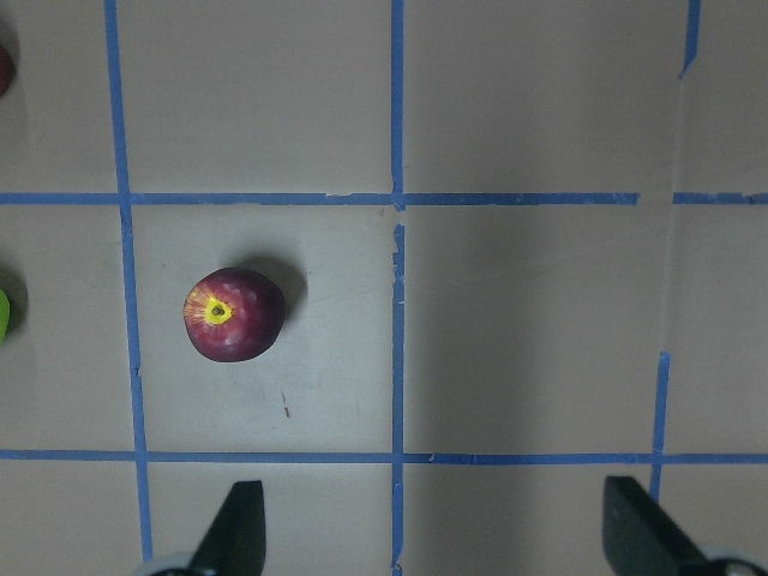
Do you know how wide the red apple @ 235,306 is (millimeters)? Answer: About 77 millimeters
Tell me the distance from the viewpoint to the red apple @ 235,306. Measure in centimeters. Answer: About 42.4 centimeters
